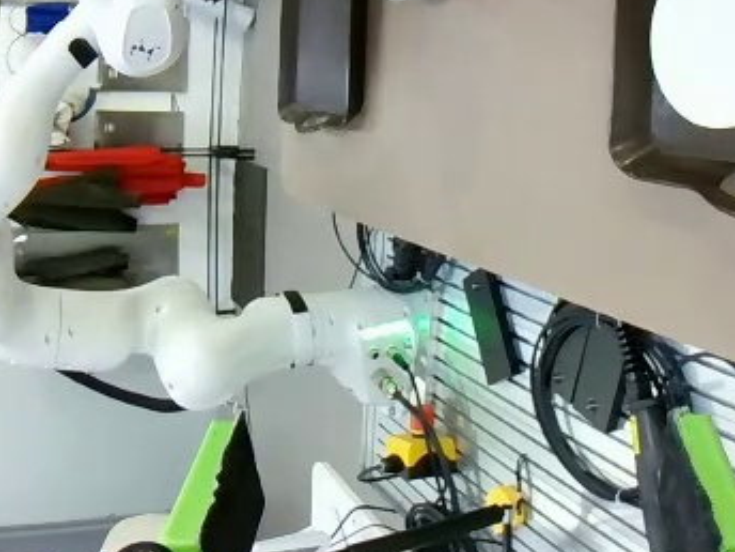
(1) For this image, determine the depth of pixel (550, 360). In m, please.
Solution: 0.87 m.
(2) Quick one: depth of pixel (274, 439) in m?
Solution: 4.11 m.
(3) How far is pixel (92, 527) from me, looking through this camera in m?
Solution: 4.38 m.
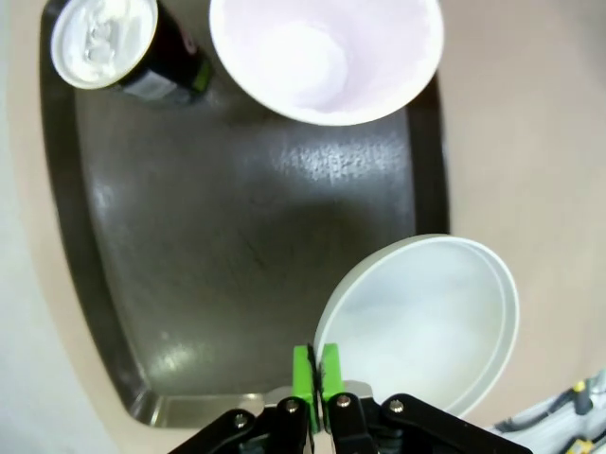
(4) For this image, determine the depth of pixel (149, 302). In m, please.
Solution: 0.25 m.
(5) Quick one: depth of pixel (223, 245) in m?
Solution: 0.25 m.
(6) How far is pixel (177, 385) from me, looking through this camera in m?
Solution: 0.28 m.
